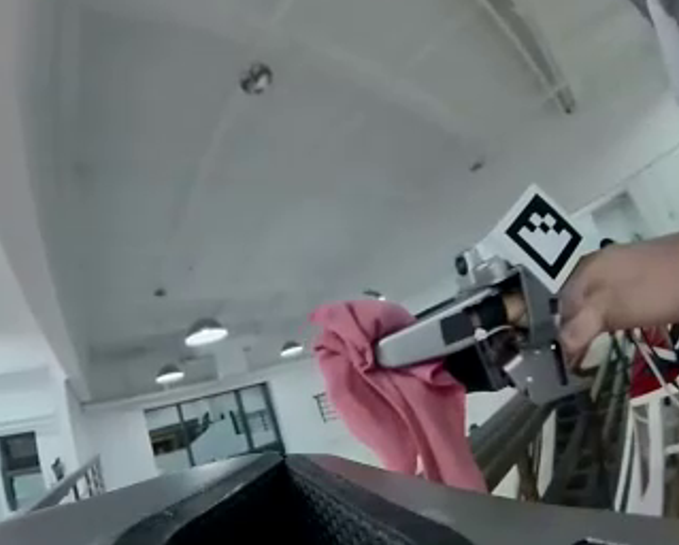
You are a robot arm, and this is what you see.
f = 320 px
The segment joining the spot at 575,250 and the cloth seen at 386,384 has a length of 18 centimetres.
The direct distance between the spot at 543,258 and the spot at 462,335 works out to 8 centimetres.
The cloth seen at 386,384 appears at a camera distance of 24 centimetres.
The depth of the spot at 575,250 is 23 centimetres.
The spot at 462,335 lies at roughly 23 centimetres from the camera.
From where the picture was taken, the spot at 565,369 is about 23 centimetres away.
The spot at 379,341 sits 24 centimetres from the camera.
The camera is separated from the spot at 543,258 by 22 centimetres.
